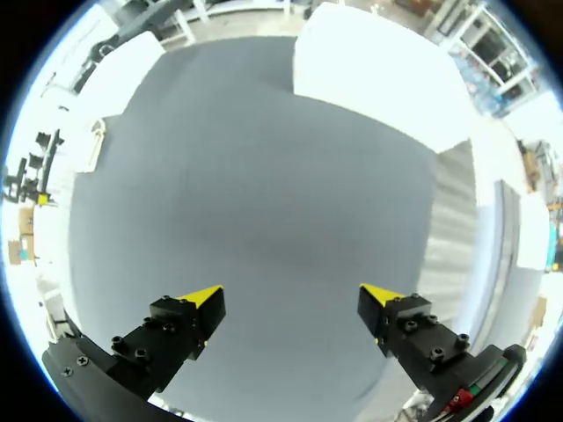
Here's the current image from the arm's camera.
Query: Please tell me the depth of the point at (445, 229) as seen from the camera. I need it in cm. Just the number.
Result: 33.1
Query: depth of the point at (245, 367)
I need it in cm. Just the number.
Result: 31.2
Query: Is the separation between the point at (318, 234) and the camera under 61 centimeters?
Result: Yes.
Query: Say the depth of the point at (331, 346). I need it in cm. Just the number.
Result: 31.6
